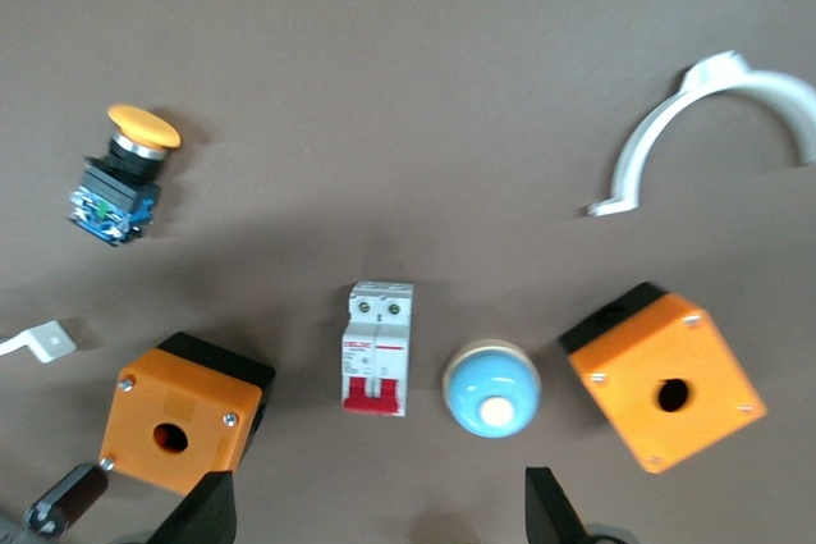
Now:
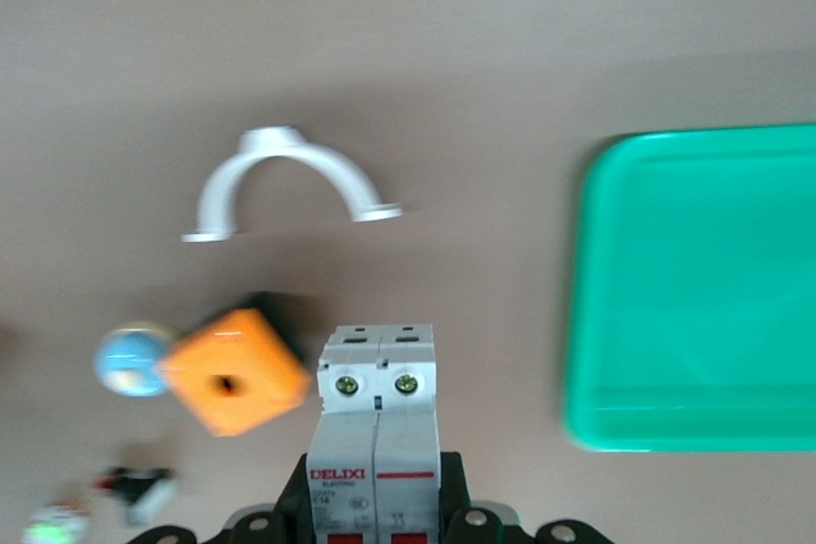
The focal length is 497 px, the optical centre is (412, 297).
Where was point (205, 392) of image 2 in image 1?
[645, 406]
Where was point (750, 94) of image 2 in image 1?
out of view
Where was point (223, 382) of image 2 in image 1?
[661, 391]
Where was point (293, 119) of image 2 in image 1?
[737, 43]
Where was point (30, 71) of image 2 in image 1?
[413, 26]
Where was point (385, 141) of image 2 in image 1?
out of view
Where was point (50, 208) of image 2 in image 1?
[398, 197]
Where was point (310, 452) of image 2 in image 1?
moved
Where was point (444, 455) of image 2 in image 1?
on the gripper
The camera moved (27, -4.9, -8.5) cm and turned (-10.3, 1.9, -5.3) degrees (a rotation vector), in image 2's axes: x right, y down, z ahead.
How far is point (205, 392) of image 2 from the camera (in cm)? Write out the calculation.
Same point in image 1: (645, 406)
Lens distortion: small
Corrected for the turn = (645, 406) rotated by (10.3, -1.9, 5.3) degrees = (613, 333)
Shift in x = 613 - 205 = 408 px
Pixels from centre = 613 - 412 = 201 px
Depth = (focal length × move right - pixels from centre × move ahead) / shift = (497 × 27 - 201 × (-8.5)) / 408 = (13419 - (-1708.5)) / 408 = 15127.5 / 408 = 37.1 cm
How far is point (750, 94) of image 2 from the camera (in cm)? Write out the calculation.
Same point in image 1: out of view, so can't triangulate
Estimated depth ≈ 31.7 cm
